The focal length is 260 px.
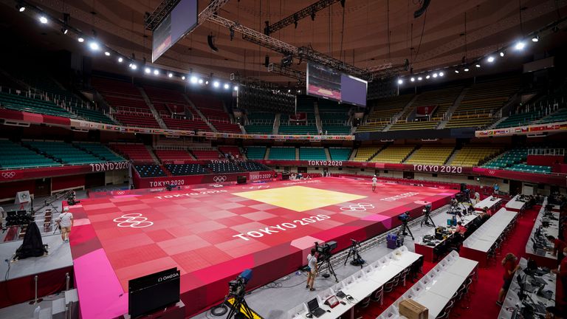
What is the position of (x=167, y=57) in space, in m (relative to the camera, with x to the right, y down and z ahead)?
(-13.63, -11.90, 30.00)

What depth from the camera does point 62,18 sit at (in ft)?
70.5

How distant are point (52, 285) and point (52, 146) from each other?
20734 mm

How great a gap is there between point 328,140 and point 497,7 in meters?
27.3

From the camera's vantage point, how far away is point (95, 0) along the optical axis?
1997cm

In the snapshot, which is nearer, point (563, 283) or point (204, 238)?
point (563, 283)

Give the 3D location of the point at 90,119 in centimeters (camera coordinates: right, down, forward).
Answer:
(-1896, -395, 2514)

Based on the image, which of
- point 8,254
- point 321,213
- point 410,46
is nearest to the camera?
point 8,254

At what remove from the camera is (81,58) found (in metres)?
28.4

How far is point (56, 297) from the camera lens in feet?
25.1

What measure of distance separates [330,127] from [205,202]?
2931 cm

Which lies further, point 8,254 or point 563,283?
point 8,254

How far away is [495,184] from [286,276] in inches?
1057

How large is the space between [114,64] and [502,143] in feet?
154

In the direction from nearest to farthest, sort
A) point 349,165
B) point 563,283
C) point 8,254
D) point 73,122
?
point 563,283 → point 8,254 → point 73,122 → point 349,165

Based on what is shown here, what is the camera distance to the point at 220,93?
45156 millimetres

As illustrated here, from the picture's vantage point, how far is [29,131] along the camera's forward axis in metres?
22.9

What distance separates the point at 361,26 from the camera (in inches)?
992

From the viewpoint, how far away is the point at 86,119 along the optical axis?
80.6 feet

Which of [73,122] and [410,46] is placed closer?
[73,122]

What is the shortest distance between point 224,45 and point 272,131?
16729 mm

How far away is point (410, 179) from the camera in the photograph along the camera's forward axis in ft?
106

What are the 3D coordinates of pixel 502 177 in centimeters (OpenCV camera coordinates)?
(1945, 161, 2275)
